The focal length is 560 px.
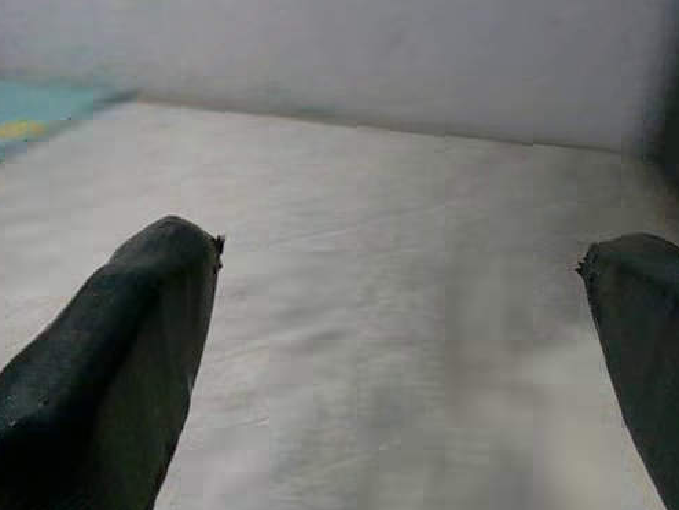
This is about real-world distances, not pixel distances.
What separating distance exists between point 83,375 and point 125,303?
1.1cm

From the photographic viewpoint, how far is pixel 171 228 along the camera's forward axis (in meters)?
0.095

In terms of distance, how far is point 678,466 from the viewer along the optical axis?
7.5cm

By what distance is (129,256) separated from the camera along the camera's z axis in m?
0.081

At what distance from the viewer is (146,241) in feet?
0.291

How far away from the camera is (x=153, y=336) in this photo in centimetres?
7.2

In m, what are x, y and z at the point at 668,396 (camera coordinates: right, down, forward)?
(0.045, 0.019, 0.076)

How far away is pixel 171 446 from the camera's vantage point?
85 millimetres

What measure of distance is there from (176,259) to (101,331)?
0.072 feet

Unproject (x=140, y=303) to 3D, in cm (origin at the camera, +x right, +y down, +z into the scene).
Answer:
(-2.4, 0.6, 7.0)

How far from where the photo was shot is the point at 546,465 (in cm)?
45.5

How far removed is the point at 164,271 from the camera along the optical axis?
7.8 centimetres

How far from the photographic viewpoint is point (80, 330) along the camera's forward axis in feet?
0.212

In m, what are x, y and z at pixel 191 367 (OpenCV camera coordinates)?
(-0.024, 0.018, 0.093)
